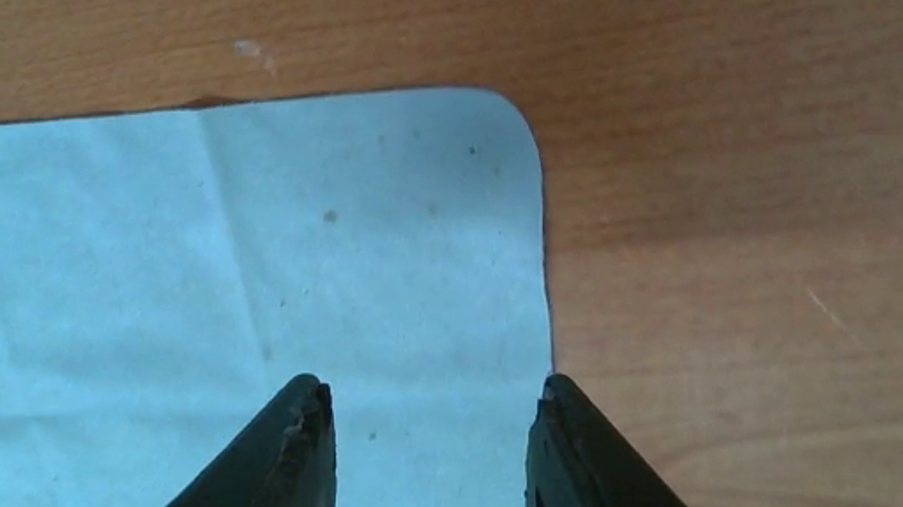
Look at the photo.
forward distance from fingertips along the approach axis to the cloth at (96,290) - 3.7cm
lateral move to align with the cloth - Left 6.5cm
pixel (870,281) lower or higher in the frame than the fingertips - Higher
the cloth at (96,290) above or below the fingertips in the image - Above
